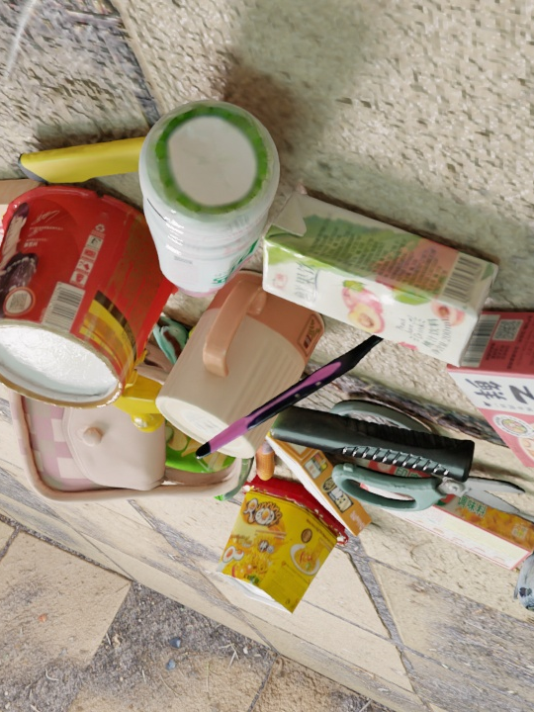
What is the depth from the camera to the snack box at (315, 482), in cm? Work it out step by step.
Edge pixels: (268, 437), (360, 533)
True size across the view ≈ 12.7 cm
Size in the image = √((360 - 268)² + (533 - 437)²) = 133 px
Focal length ≈ 910 px
Distance = focal length × true size / size in the image = 910 × 12.7 / 133 = 86.9 cm
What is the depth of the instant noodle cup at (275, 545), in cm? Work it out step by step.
Edge pixels: (307, 490), (237, 584)
True size across the view ≈ 13.5 cm
Size in the image = √((307 - 237)² + (584 - 490)²) = 117 px
Distance = focal length × true size / size in the image = 910 × 13.5 / 117 = 105.0 cm
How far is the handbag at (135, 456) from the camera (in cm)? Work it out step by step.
Edge pixels: (18, 445), (245, 474)
True size across the view ≈ 22.1 cm
Size in the image = √((245 - 18)² + (474 - 445)²) = 229 px
Distance = focal length × true size / size in the image = 910 × 22.1 / 229 = 87.8 cm
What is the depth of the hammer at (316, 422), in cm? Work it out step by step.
Edge pixels: (197, 449), (469, 477)
True size across the view ≈ 21.4 cm
Size in the image = √((469 - 197)² + (477 - 449)²) = 273 px
Distance = focal length × true size / size in the image = 910 × 21.4 / 273 = 71.3 cm
